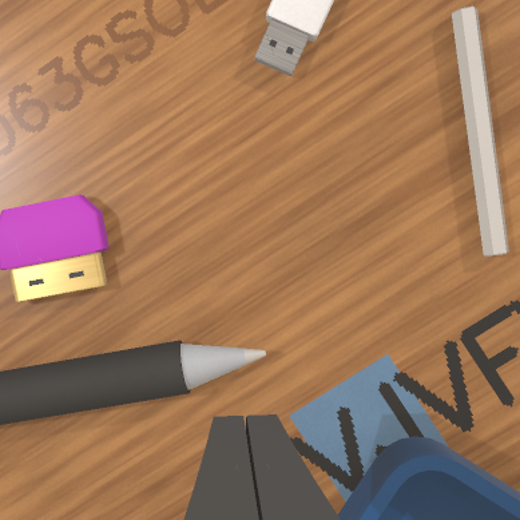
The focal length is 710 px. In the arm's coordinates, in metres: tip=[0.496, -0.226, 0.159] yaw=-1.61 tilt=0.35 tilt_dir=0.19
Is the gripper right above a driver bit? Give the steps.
Driver bit: pixel (480, 131)
Where the gripper would land: (245, 377)
Offset right in the image ~ 0.069 m
Offset up in the image ~ 0.072 m
Image right, in the arm's axes = (cos(yaw), sin(yaw)) = (cos(-1.61), sin(-1.61)) = (-0.039, -0.999)
Image up, in the arm's axes = (-sin(yaw), cos(yaw)) = (0.999, -0.039)
Move = offset right * image right + offset up * image up = 0.069 * (-0.039, -0.999) + 0.072 * (0.999, -0.039) = (0.069, -0.072) m
Goal = tip + move = (0.496, -0.226) + (0.069, -0.072) = (0.565, -0.298) m
Length of the move = sqrt(0.069**2 + (-0.072)**2) = 0.100 m
Lined up (within 0.02 m)? 0.100 >= 0.02, so no
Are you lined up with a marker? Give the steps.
Marker: pixel (64, 386)
Where the gripper would land: (245, 377)
Offset right in the image ~ -0.052 m
Offset up in the image ~ 0.002 m
Image right, in the arm's axes = (cos(yaw), sin(yaw)) = (cos(-1.61), sin(-1.61)) = (-0.039, -0.999)
Image up, in the arm's axes = (-sin(yaw), cos(yaw)) = (0.999, -0.039)
Move = offset right * image right + offset up * image up = -0.052 * (-0.039, -0.999) + 0.002 * (0.999, -0.039) = (0.004, 0.052) m
Goal = tip + move = (0.496, -0.226) + (0.004, 0.052) = (0.500, -0.174) m
Length of the move = sqrt(0.004**2 + 0.052**2) = 0.052 m
Lined up (within 0.02 m)? 0.052 >= 0.02, so no
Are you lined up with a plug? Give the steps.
Plug: pixel (51, 247)
Where the gripper would land: (245, 377)
Offset right in the image ~ -0.056 m
Offset up in the image ~ 0.042 m
Image right, in the arm's axes = (cos(yaw), sin(yaw)) = (cos(-1.61), sin(-1.61)) = (-0.039, -0.999)
Image up, in the arm's axes = (-sin(yaw), cos(yaw)) = (0.999, -0.039)
Move = offset right * image right + offset up * image up = -0.056 * (-0.039, -0.999) + 0.042 * (0.999, -0.039) = (0.044, 0.054) m
Goal = tip + move = (0.496, -0.226) + (0.044, 0.054) = (0.540, -0.172) m
Length of the move = sqrt(0.044**2 + 0.054**2) = 0.070 m
Lined up (within 0.02 m)? 0.070 >= 0.02, so no
